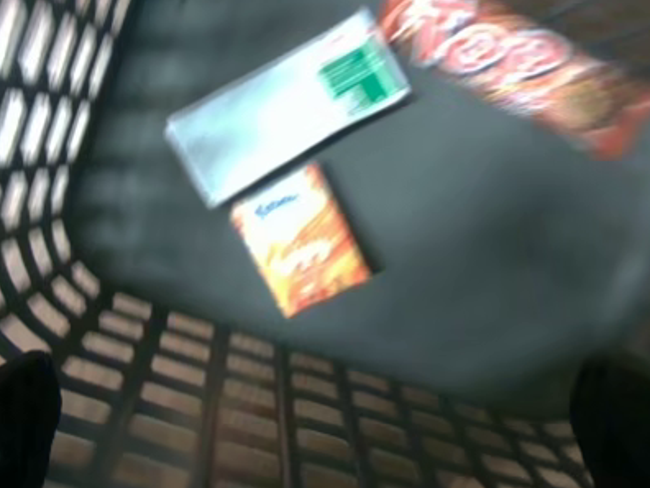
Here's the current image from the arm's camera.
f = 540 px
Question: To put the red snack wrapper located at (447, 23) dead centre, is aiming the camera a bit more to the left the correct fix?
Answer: no

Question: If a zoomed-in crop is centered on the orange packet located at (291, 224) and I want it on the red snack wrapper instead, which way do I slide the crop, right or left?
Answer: right

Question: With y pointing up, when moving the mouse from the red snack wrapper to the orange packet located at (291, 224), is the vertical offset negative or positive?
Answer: negative

